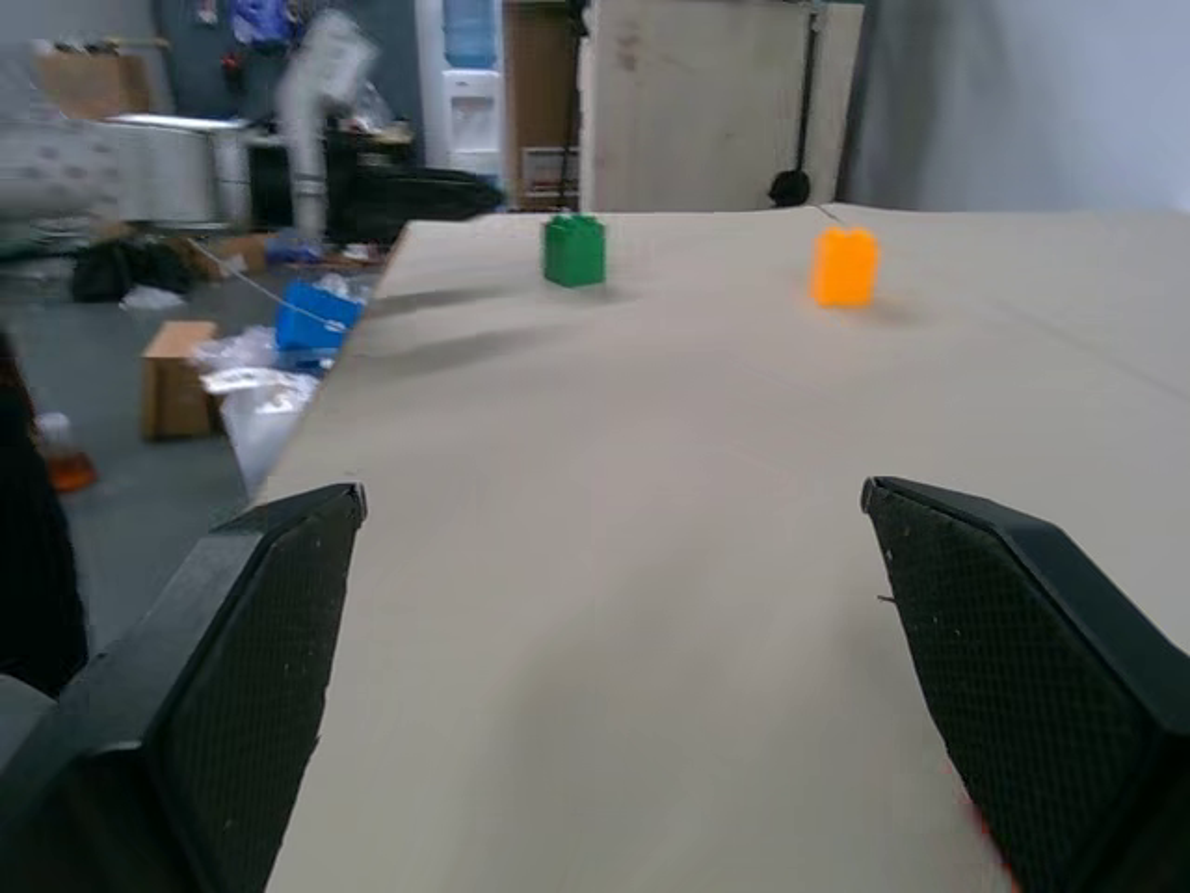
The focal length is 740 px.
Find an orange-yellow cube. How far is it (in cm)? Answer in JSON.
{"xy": [845, 252], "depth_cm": 44.1}
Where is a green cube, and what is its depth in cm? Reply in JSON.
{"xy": [571, 237], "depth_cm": 45.9}
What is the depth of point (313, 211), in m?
0.39
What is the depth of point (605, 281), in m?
0.51
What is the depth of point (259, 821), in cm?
6.8
